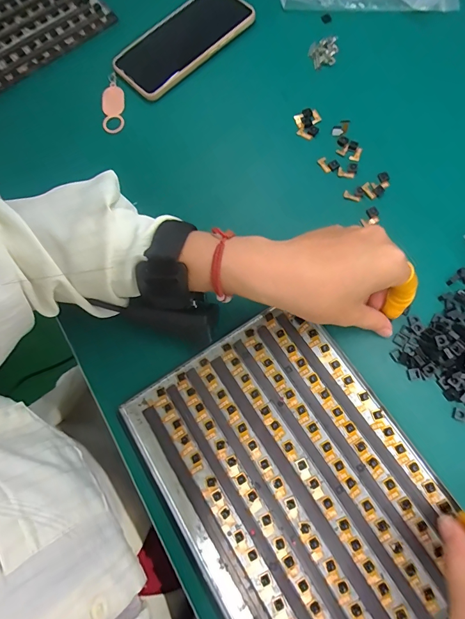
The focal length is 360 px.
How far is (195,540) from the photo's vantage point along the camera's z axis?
280 mm

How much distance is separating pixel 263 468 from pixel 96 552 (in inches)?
4.89

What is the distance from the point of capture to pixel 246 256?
24.0 cm

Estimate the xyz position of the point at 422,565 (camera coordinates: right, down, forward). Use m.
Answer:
(0.135, 0.180, 0.258)

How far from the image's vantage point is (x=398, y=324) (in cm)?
30.2

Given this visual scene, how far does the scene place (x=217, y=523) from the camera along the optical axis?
0.279 m

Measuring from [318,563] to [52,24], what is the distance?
62.1 centimetres

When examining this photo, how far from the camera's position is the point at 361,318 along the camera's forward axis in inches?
10.42

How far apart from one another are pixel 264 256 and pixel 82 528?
20.3cm

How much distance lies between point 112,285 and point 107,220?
0.151 feet

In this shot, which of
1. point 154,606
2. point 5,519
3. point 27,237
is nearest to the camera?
point 5,519

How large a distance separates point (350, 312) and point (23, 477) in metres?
0.228

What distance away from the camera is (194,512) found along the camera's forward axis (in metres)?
0.285

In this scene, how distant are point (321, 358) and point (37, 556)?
22.4 cm

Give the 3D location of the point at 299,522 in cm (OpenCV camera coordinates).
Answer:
(5.0, 15.9, 27.3)

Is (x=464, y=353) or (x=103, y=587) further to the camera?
(x=464, y=353)

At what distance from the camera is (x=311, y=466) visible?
282 millimetres

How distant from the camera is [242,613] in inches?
10.38

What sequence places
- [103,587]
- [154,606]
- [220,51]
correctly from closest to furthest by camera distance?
[103,587], [154,606], [220,51]

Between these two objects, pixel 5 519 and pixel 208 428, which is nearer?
pixel 5 519

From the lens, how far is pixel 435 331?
289mm

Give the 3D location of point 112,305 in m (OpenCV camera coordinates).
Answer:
(-0.100, -0.004, 0.303)

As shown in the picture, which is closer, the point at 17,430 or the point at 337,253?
the point at 337,253
